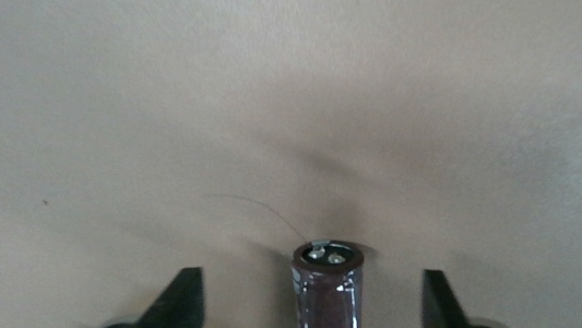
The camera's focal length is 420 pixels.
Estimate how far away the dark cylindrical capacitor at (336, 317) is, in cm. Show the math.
Physical span ≈ 2.6 cm
Edges: (298, 317), (360, 317)
Apparent span = 360 - 298 = 62 px
Distance = focal length × physical span / apparent span = 420 × 2.6 / 62 = 17.6 cm
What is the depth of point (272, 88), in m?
0.18
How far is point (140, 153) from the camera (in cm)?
18.3
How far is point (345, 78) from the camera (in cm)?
17.4
